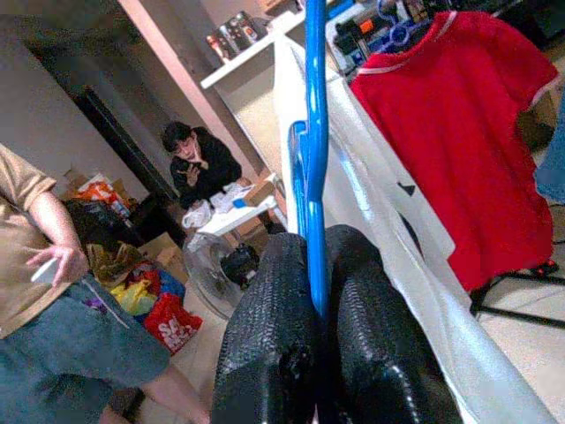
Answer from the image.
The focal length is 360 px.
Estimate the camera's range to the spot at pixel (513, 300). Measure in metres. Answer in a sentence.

The spot at pixel (513, 300) has a depth from the camera of 0.976 m.

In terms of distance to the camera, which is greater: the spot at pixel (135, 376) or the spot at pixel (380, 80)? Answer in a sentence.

Comparing the spot at pixel (380, 80) and the spot at pixel (135, 376), the more distant object is the spot at pixel (135, 376).

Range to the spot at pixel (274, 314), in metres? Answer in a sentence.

The spot at pixel (274, 314) is at a depth of 0.062 m.

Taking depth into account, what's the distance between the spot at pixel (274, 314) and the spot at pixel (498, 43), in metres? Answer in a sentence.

The distance separating the spot at pixel (274, 314) and the spot at pixel (498, 43) is roughly 0.907 m.

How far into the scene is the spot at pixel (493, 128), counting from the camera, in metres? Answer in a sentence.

The camera depth at the spot at pixel (493, 128) is 0.834 m.

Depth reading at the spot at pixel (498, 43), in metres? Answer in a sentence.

The range from the camera to the spot at pixel (498, 43) is 0.752 m.

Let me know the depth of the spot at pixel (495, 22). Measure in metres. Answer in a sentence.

Along the camera's viewing axis, the spot at pixel (495, 22) is 0.747 m out.

